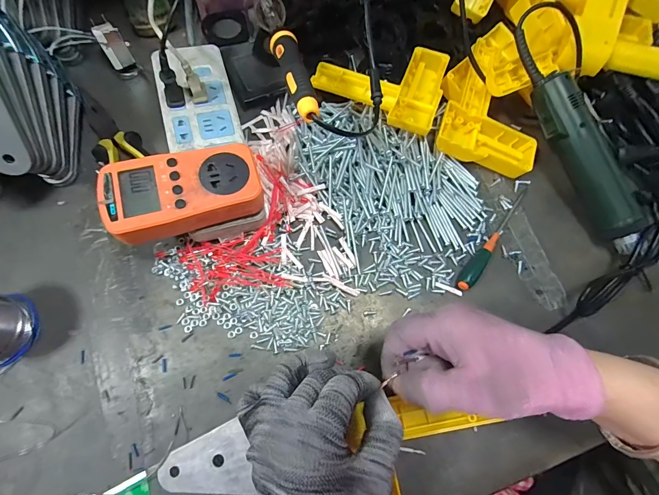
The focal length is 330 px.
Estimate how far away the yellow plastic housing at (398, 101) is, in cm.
38.6
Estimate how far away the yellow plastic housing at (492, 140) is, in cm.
37.7
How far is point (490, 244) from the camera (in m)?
0.34
